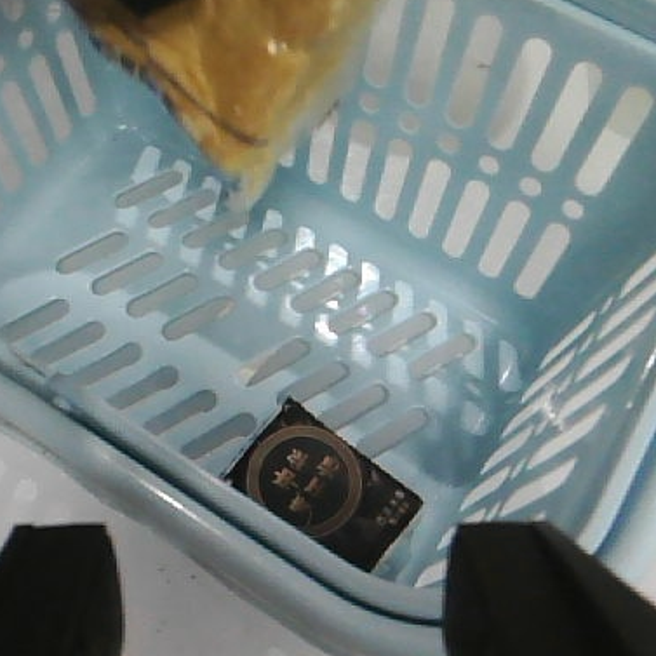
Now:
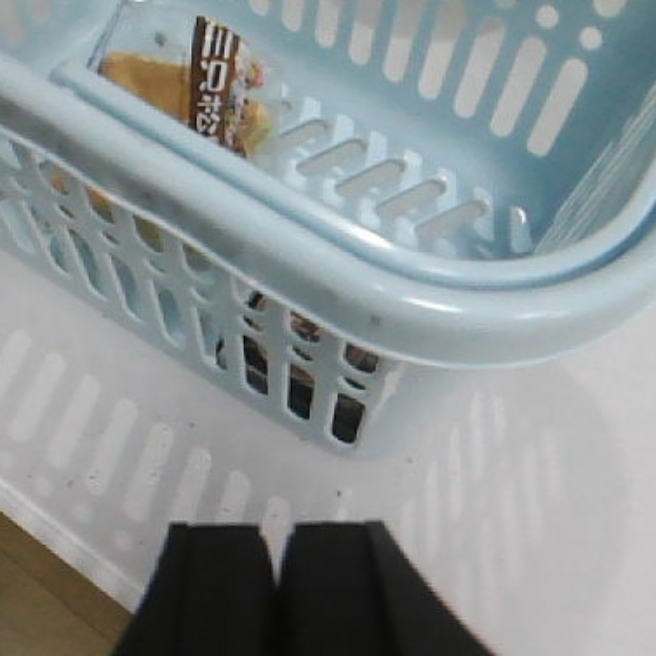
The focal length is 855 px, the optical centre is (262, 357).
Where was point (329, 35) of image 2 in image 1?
[322, 173]
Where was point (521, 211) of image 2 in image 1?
[510, 346]
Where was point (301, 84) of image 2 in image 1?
[296, 212]
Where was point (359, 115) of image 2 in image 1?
[351, 245]
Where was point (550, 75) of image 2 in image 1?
[534, 234]
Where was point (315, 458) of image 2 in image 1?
hidden
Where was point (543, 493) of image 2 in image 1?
hidden
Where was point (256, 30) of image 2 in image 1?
hidden
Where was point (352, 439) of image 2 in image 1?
hidden
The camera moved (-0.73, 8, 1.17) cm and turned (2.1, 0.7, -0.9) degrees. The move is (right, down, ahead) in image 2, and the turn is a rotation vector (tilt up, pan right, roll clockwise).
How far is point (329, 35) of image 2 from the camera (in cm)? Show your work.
In image 1: (322, 173)
Lens distortion: small
Corrected for the turn = (322, 173) rotated by (-2.1, -0.7, 0.9) degrees = (314, 207)
Parallax in y = 207 - 35 = 172 px
Pixels from centre = 207 - 357 = -150 px
Depth = (focal length * move down - pixels from centre * move ahead) / parallax = (855 * 8 - (-150) * 1.17) / 172 = (6840 - (-175.5)) / 172 = 7015.5 / 172 = 40.8 cm
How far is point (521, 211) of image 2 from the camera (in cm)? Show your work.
In image 1: (510, 346)
Lens distortion: small
Corrected for the turn = (510, 346) rotated by (-2.1, -0.7, 0.9) degrees = (499, 381)
Parallax in y = 381 - 211 = 170 px
Pixels from centre = 381 - 357 = 24 px
Depth = (focal length * move down - pixels from centre * move ahead) / parallax = (855 * 8 - 24 * 1.17) / 170 = (6840 - 28.08) / 170 = 6811.92 / 170 = 40.1 cm
